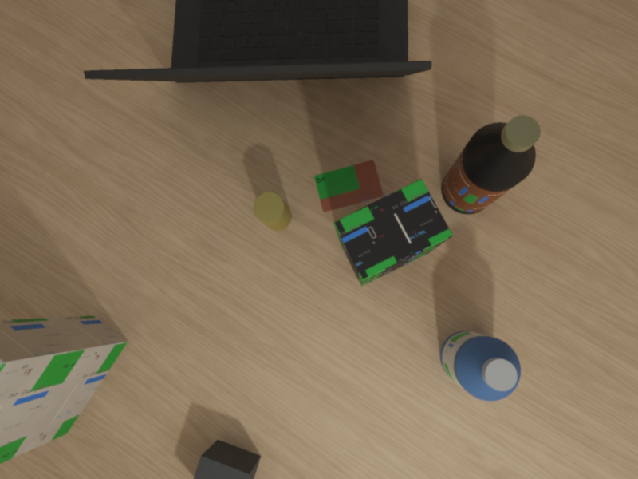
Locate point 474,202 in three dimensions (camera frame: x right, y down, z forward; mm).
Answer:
(185, -44, 518)

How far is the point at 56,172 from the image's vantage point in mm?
645

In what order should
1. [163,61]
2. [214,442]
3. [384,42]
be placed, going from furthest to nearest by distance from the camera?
1. [163,61]
2. [384,42]
3. [214,442]

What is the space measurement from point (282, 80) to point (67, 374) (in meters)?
0.473

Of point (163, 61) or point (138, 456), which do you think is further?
point (163, 61)

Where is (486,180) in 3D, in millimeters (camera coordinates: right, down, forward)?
(170, -60, 442)

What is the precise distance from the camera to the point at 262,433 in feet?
1.855

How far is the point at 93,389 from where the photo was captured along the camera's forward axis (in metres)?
0.586

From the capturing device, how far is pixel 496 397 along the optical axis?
17.73 inches

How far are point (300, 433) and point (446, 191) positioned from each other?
0.365 metres

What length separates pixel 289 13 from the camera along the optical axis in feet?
2.079

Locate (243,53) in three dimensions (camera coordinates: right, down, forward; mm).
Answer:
(-109, -269, 631)

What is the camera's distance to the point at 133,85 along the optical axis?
2.147 feet

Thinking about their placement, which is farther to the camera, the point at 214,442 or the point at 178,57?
the point at 178,57

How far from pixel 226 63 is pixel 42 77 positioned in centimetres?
29.5

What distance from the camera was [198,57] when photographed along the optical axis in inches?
25.07

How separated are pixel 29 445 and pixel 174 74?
18.17 inches

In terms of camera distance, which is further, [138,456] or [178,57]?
[178,57]

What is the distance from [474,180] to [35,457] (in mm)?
666

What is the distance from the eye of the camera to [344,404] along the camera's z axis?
56.2cm

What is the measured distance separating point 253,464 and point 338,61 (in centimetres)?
54.4

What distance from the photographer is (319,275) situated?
0.588 m

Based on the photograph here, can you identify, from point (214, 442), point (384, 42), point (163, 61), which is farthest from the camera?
point (163, 61)
